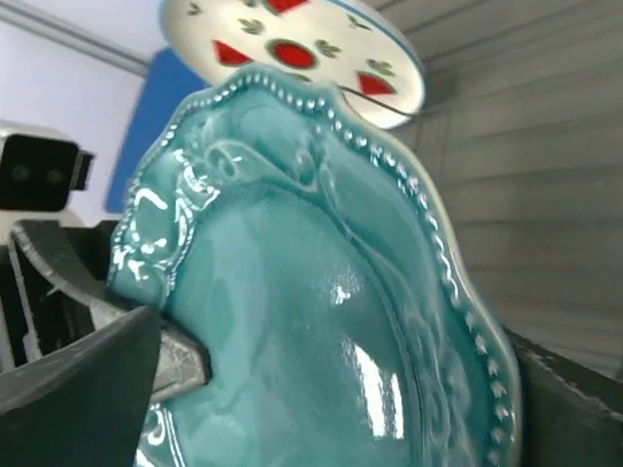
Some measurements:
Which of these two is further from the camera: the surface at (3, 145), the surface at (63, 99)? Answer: The surface at (63, 99)
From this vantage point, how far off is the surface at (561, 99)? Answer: 33.5 centimeters
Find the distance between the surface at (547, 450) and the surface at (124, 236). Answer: 17.5 centimeters
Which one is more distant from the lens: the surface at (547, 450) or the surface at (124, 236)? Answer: The surface at (124, 236)
